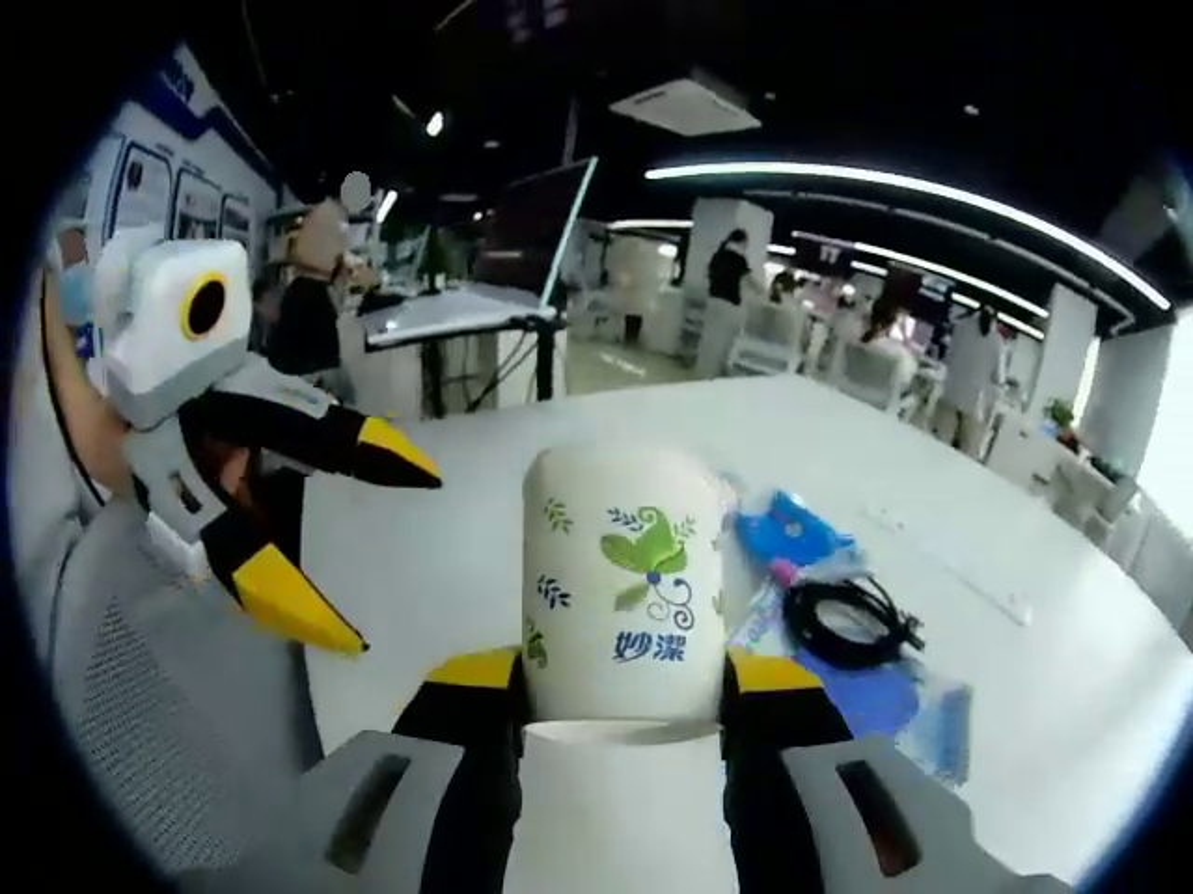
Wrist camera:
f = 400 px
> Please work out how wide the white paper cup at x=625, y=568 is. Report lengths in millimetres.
Best guess: 51 mm.
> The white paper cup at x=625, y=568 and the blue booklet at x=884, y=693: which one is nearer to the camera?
The white paper cup is closest.
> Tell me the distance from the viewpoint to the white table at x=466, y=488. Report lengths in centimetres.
The depth is 38.8 cm.
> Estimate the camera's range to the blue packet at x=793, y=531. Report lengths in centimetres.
33.6 cm.
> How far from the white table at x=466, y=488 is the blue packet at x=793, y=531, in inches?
They're about 12.8 in apart.
